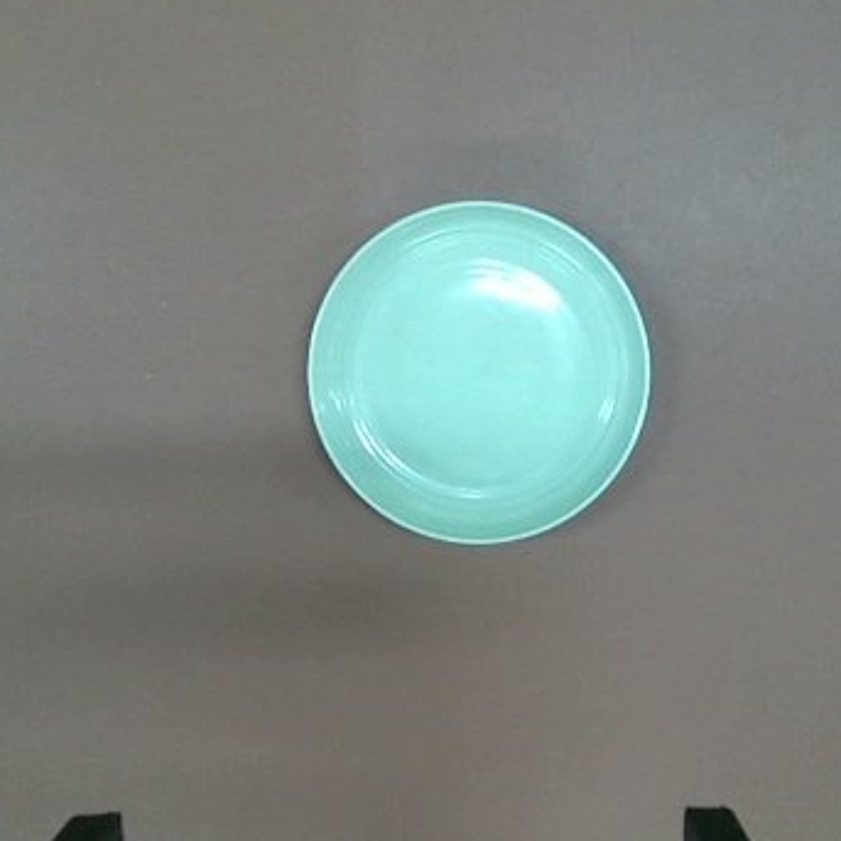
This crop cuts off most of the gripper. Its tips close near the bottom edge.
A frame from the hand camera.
Along the approach direction, how far is the mint green plate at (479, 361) past the fingertips?
[A] 418 millimetres [B] 902 millimetres [C] 193 millimetres
A
gripper axis vs the mint green plate: inside 40 millimetres?
[A] Yes [B] No
B
